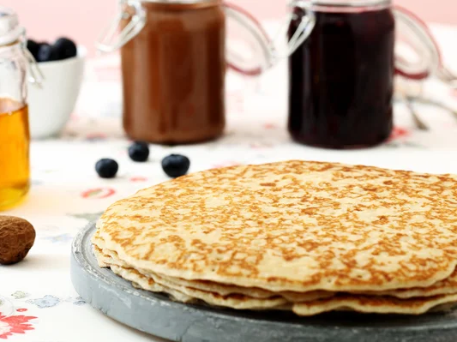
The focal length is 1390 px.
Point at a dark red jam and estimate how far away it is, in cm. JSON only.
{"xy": [343, 80], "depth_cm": 111.9}
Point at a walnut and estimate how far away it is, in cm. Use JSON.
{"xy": [5, 238], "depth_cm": 87.5}
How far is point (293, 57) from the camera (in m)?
1.140
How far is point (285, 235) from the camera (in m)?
0.804
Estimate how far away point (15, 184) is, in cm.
99.7
